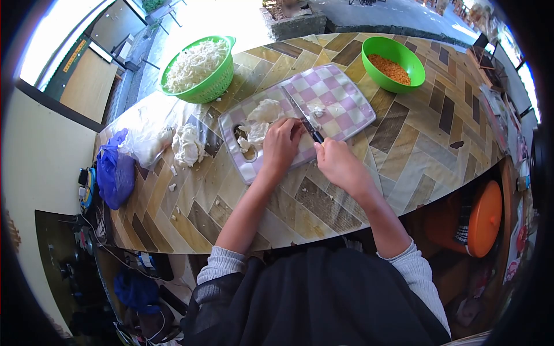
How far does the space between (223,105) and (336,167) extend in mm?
351

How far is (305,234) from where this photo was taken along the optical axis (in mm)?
354

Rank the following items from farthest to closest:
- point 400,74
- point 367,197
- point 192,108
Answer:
point 192,108
point 400,74
point 367,197

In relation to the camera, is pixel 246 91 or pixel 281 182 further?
pixel 246 91

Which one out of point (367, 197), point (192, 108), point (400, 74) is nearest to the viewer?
point (367, 197)

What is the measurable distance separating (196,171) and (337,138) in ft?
1.16

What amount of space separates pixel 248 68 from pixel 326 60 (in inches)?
9.26

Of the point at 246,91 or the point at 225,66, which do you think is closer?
the point at 225,66

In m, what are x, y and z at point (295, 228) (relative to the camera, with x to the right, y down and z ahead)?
(0.043, 0.128, 0.361)

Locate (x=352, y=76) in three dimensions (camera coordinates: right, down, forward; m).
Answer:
(0.214, -0.255, 0.412)

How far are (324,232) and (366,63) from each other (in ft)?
1.36

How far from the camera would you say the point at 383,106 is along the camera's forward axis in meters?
0.38

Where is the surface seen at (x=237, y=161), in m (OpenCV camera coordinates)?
(-0.085, -0.016, 0.400)

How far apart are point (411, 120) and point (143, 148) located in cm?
78.1

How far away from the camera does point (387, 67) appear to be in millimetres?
370

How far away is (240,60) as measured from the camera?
493mm

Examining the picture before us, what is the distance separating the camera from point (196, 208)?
0.41m

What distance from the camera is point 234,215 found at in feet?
1.09

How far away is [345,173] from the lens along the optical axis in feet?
0.85

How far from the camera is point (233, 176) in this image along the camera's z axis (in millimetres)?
409

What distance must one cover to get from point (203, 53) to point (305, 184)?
0.40 meters

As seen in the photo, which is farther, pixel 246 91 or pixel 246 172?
pixel 246 91

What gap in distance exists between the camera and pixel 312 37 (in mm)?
466
